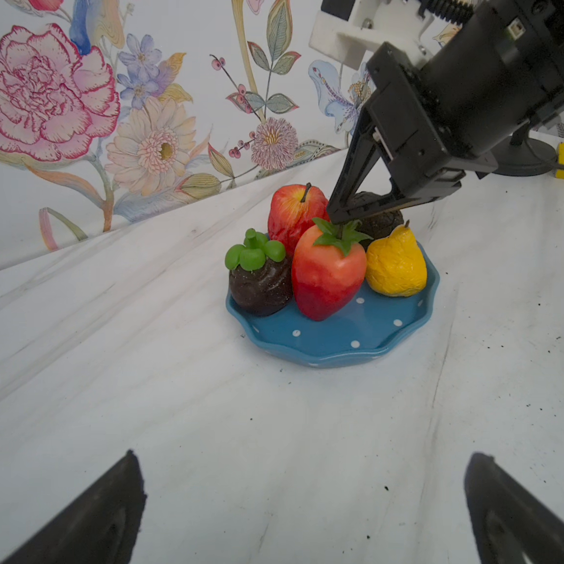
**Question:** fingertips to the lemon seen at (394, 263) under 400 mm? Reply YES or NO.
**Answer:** YES

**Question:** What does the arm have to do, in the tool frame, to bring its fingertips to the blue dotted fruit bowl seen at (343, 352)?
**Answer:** right 28 mm, then down 65 mm, then forward 138 mm

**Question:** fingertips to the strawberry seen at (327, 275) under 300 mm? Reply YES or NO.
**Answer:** YES

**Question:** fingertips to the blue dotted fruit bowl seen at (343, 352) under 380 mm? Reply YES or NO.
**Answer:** YES

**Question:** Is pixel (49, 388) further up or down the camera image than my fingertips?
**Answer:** up

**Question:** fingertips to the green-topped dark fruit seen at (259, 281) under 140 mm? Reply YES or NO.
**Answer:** NO

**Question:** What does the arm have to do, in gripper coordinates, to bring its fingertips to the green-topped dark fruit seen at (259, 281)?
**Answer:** left 37 mm, then down 28 mm, then forward 177 mm

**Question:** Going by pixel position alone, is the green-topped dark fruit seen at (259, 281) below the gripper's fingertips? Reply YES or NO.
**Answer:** NO

